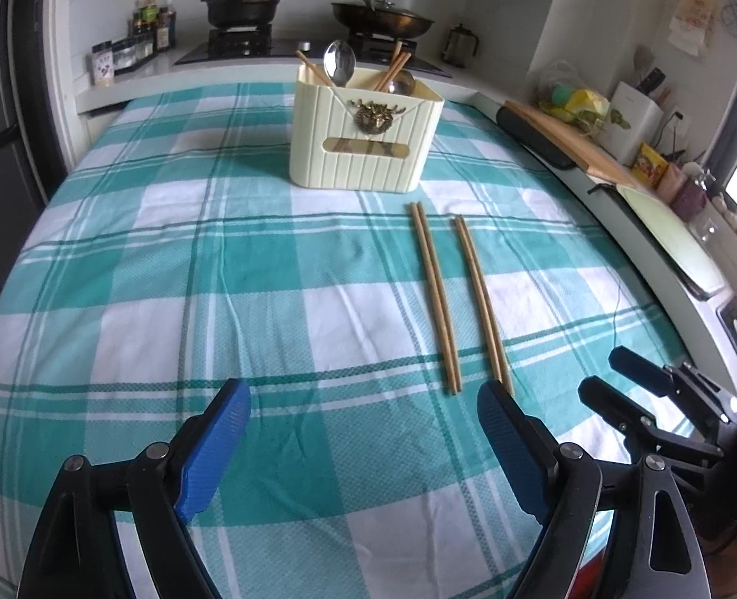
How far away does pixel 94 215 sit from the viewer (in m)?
0.272

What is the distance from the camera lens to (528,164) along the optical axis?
56.5 centimetres

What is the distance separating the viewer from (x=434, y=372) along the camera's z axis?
0.240m

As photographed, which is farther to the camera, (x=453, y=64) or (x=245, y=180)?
(x=453, y=64)

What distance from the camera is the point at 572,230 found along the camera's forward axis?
437 millimetres

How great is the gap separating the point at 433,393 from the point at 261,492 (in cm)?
13.7

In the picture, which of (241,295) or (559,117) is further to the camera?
(559,117)

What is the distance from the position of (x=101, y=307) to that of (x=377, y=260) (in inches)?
10.13

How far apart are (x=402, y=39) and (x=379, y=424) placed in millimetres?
1056

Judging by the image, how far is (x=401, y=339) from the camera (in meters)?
0.252

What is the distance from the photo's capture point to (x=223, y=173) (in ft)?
1.153

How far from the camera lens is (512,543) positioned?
0.523 feet

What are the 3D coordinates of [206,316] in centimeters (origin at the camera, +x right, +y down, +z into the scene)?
(-12.5, 1.3, 23.1)

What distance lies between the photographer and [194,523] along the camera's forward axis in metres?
0.139

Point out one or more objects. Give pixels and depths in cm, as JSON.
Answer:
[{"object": "checked worktop", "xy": [154, 289], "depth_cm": 23.4}, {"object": "cream utensil holder", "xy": [365, 144], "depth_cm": 32.6}]

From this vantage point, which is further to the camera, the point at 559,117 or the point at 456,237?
the point at 559,117

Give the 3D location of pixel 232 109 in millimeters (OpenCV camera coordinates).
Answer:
(-250, -352, 493)

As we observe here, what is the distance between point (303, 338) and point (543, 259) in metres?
0.307
